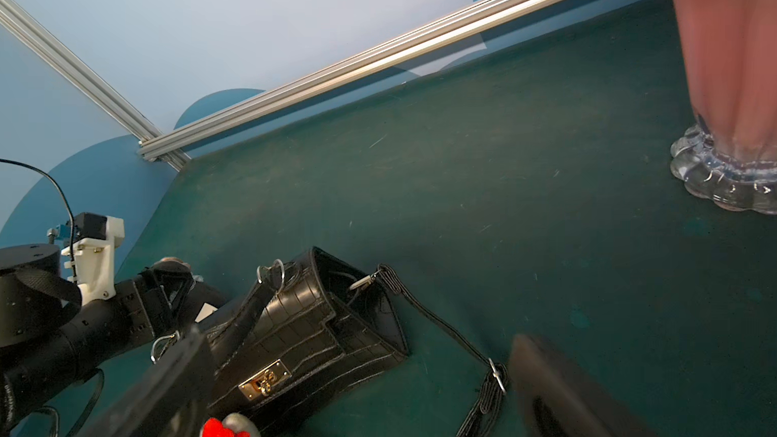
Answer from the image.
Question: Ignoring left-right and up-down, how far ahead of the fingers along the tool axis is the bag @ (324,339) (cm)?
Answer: 12.7

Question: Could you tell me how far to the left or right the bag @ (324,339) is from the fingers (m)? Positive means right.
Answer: -0.024

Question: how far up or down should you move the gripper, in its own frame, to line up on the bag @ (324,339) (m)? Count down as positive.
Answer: 0.149

